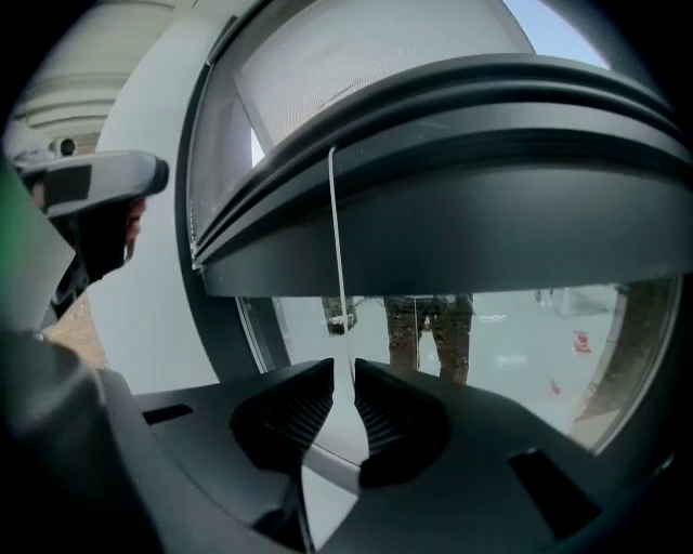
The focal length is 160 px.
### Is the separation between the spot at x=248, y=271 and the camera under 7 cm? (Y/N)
N

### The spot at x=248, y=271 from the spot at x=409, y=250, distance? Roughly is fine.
Taking depth into account, the spot at x=248, y=271 and the spot at x=409, y=250 are 18 cm apart.

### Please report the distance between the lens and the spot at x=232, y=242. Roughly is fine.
Relative to the camera, the spot at x=232, y=242 sits at a depth of 17 cm.

